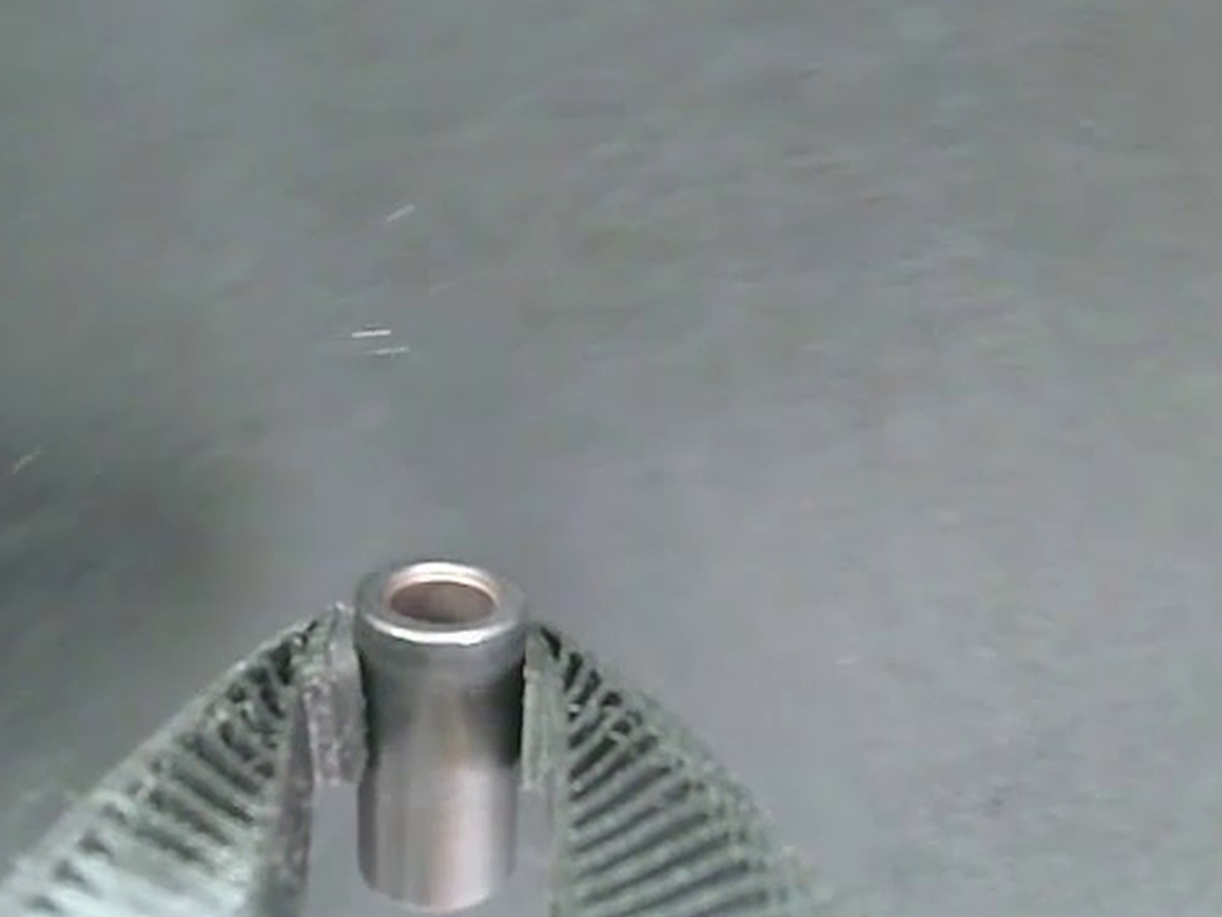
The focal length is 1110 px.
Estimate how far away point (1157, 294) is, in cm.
22.6
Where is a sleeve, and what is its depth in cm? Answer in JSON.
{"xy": [438, 751], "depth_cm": 12.6}
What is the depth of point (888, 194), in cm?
21.9
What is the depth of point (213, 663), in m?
0.218
